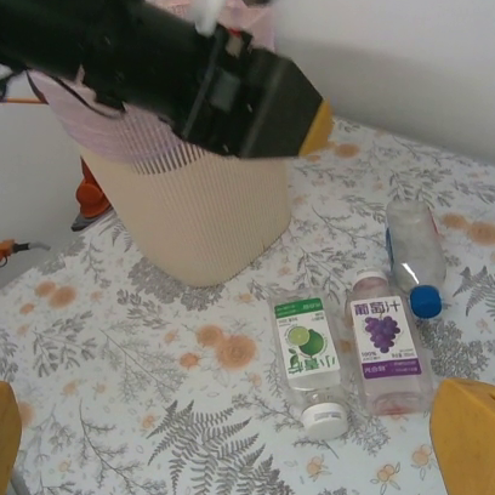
Operator: The purple grape label @ (x=385, y=347): move left or right to align with the gripper?
1) left 2) right
Robot: 1
Operator: To reach the pale pink bin @ (x=197, y=202), which vertical direction in the picture must the green lime label @ (x=308, y=353) travel?
1) down 2) up
Robot: 2
Operator: Direction check: does moving the green lime label @ (x=308, y=353) to the pale pink bin @ (x=197, y=202) mean going left or right in the image?
1) left 2) right
Robot: 1
Operator: Image-space vertical direction of the purple grape label @ (x=385, y=347) relative to the pale pink bin @ (x=197, y=202): up or down?
1) up 2) down
Robot: 2
